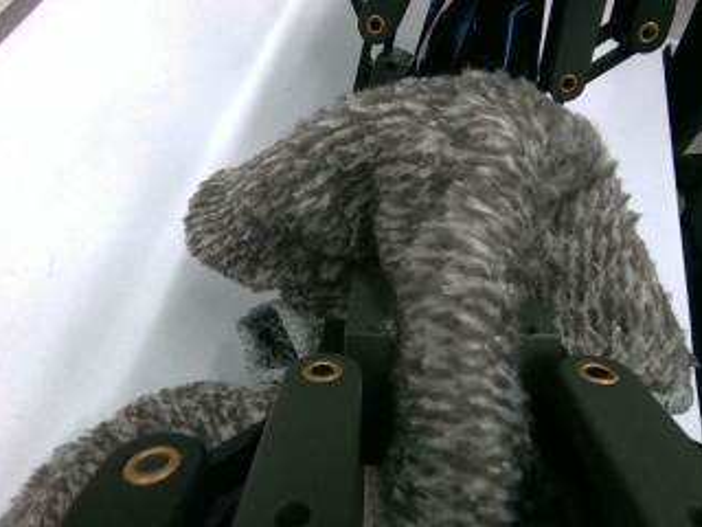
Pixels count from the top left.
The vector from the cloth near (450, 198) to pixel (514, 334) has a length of 1 inch.
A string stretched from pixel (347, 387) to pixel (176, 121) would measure 6 inches.
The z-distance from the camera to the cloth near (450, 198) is 3 inches.
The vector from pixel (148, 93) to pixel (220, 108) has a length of 1 inch.
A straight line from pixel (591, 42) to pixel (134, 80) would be 6 inches long.
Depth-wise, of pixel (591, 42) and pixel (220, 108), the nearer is pixel (591, 42).
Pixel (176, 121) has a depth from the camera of 7 inches.
